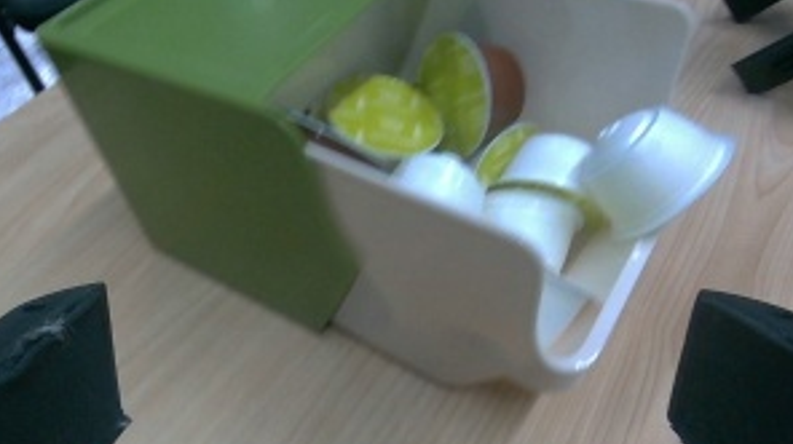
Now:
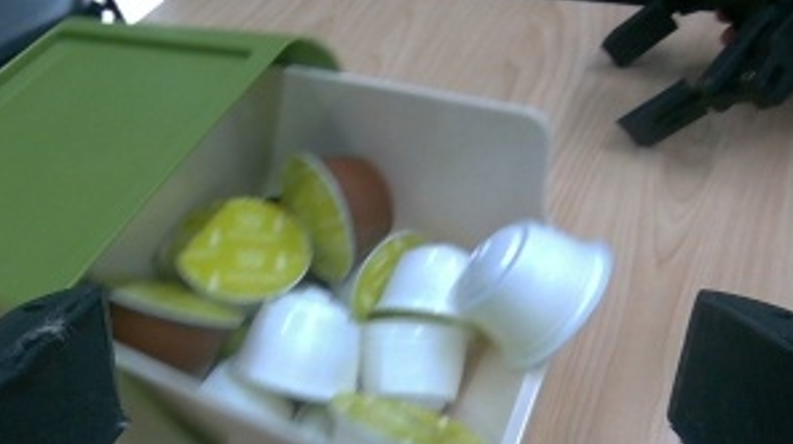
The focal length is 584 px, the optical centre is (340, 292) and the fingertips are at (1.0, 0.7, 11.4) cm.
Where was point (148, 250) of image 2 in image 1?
[303, 104]
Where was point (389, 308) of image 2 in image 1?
[513, 180]
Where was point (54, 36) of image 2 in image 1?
out of view
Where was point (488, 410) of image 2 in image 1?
[594, 277]
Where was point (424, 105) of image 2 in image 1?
out of view
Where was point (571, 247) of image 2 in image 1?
[697, 131]
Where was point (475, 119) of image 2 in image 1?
[624, 10]
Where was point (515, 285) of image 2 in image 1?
[640, 157]
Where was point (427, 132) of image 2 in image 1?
[571, 25]
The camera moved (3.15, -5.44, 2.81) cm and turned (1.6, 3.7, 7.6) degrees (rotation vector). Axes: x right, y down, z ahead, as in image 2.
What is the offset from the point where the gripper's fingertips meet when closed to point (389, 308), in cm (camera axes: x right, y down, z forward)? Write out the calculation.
Same point in image 1: (513, 180)
Lens distortion: small
Without the rotation = (513, 180) rotated by (-1.6, -3.7, -7.6) degrees = (457, 180)
Shift in y = 180 - 308 = -128 px
Pixels from centre = 180 - 292 = -112 px
Depth = (focal length · move down - pixels from centre · move ahead) / shift = (584 · (-5.44) - (-112) · 2.81) / (-128) = (-3176.96 - (-314.72)) / (-128) = -2862.24 / (-128) = 22.4 cm
Right of the camera = (x - centre x) · depth / focal length = (389 - 340) · 22.4 / 584 = 1.9 cm
Down from the camera = (y - centre y) · depth / focal length = (308 - 292) · 22.4 / 584 = 0.6 cm
Offset = (right, down, depth) - fingertips = (1.9, 0.6, 22.4) - (1.0, 0.7, 11.4) = (0.9, -0.1, 11.0) cm
Between the fingers? no
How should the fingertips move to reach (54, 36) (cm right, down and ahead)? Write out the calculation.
Same point in image 1: out of view, so can't triangulate
Estimated depth ≈ 25.4 cm
Right of the camera ≈ -12.6 cm
Down from the camera ≈ -11.3 cm
Offset = (right, down, depth) - fingertips = (-12.6, -11.3, 25.4) - (1.0, 0.7, 11.4) = (-13.6, -12.0, 14.0) cm
Between the fingers? no
